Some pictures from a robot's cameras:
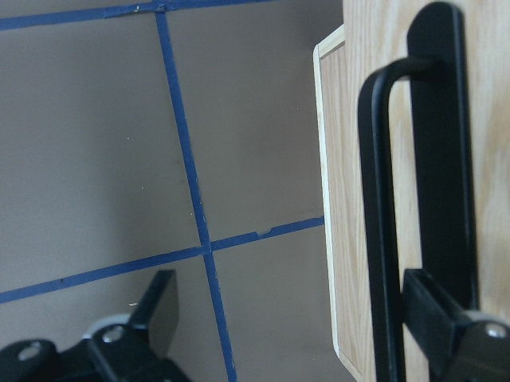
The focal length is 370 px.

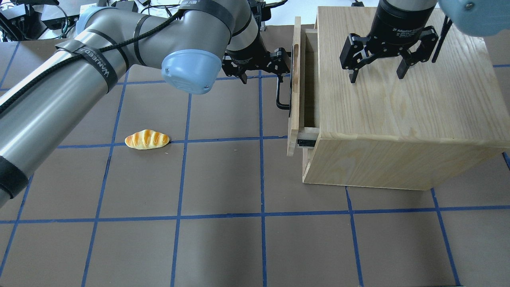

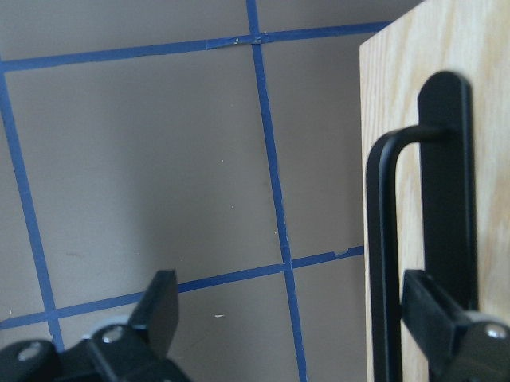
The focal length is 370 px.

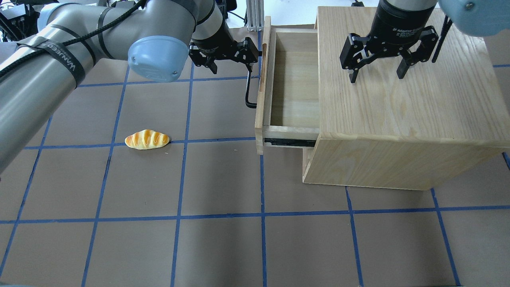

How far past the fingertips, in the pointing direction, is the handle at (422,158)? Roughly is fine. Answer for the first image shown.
The remaining forward travel before the fingers are even with the handle at (422,158) is 27 mm.
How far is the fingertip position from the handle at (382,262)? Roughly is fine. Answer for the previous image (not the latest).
Measured from the fingertips, the handle at (382,262) is 40 mm away.
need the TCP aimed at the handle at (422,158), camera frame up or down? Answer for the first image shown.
In the gripper's camera frame, the direction toward the handle at (422,158) is up.
